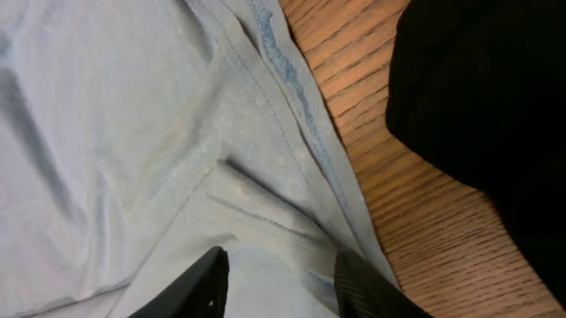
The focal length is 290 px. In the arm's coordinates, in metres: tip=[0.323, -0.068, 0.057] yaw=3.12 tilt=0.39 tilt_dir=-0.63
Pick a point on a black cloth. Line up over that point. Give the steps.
Black cloth: pixel (474, 113)
Where the gripper would land: (320, 197)
Error right in the picture ≈ 0.064 m
Error up in the picture ≈ 0.047 m
Picture right, in the arm's axes = (cos(yaw), sin(yaw)) = (cos(3.12), sin(3.12)) = (-1.000, 0.022)
Picture up, in the arm's axes = (-sin(yaw), cos(yaw)) = (-0.022, -1.000)
Move = error right · picture right + error up · picture up = 0.064 · (-1.000, 0.022) + 0.047 · (-0.022, -1.000) = (-0.065, -0.046) m
Target = tip + move = (0.323, -0.068) + (-0.065, -0.046) = (0.258, -0.114) m
Length of the move = √((-0.065)² + (-0.046)²) = 0.080 m
Lined up before moving (within 0.02 m)? 0.080 ≥ 0.02, so no
